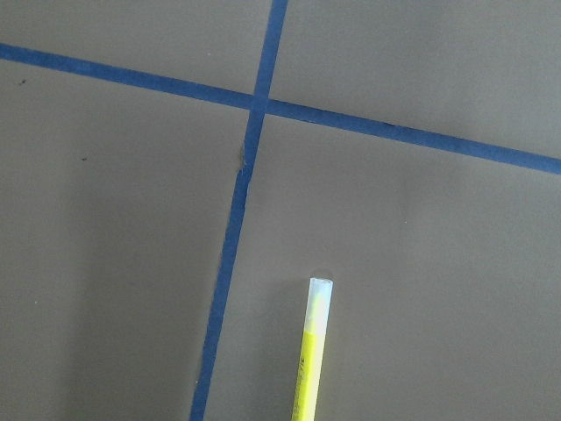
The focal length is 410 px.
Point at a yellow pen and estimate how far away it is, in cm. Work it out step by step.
Pixel: (320, 287)
Opposite edges: (301, 348), (323, 351)
Size in the image = sqrt((323 - 301)^2 + (351 - 348)^2) = 22 px
True size: about 1.5 cm
Depth = focal length * true size / size in the image = 410 * 1.5 / 22 = 28.0 cm
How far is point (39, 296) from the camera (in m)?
0.28
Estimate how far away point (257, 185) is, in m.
0.28
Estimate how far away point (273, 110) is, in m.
0.27
